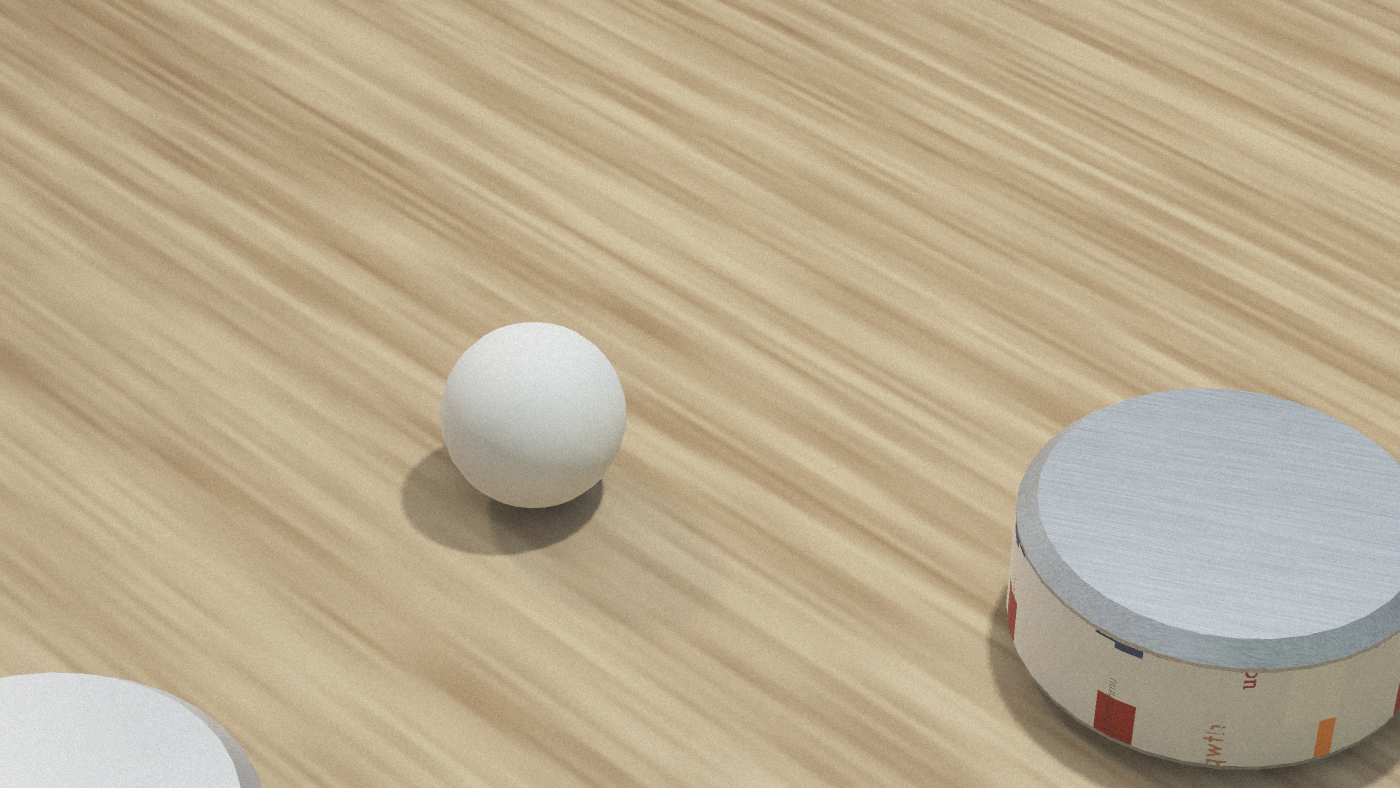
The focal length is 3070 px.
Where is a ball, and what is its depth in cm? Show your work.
Location: (533, 414)
Opposite edges: (533, 322), (533, 507)
Size in pixels = 507 - 322 = 185 px
True size ~ 3.9 cm
Distance from the camera = focal length * true size / size in pixels = 3070 * 3.9 / 185 = 64.7 cm
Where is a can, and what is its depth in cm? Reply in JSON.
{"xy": [1212, 578], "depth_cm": 59.6}
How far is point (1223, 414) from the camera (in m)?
0.636
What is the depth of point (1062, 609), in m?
0.598
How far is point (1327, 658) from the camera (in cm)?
58.4
